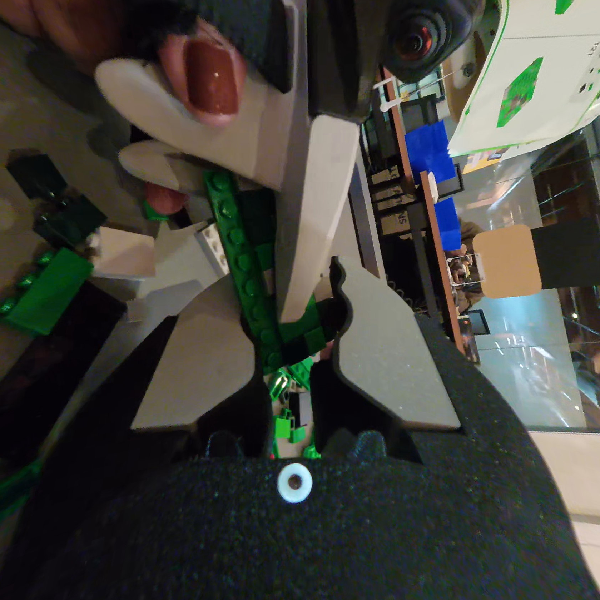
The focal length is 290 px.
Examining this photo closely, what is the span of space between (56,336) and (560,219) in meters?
4.31

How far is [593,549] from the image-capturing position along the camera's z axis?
10.649 feet

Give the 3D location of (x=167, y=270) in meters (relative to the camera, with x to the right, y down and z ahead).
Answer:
(-0.058, -0.013, 0.124)

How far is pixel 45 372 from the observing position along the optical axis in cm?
8.1

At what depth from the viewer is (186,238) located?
0.444ft

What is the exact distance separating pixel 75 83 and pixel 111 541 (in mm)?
137

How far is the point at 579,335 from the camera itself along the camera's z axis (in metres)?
3.08

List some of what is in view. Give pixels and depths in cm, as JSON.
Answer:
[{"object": "thin green studded plastic strip", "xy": [250, 275], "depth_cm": 9.0}]

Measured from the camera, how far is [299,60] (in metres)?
0.07

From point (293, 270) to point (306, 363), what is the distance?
13.8 cm

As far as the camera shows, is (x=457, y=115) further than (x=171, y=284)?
Yes

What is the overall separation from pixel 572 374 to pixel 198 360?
429.0cm

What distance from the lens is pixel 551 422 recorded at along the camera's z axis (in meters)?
3.28

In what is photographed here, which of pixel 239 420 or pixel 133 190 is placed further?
pixel 133 190

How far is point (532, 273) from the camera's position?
1337 millimetres

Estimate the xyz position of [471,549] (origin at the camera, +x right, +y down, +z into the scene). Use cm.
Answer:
(2.5, 3.7, 4.5)

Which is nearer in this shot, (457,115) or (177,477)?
(177,477)

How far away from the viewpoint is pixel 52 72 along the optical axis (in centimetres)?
9.3
